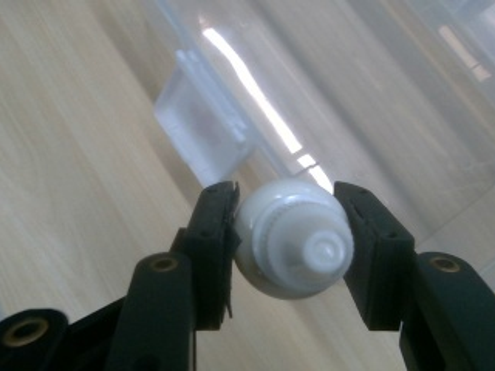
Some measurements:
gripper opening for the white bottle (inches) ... 1
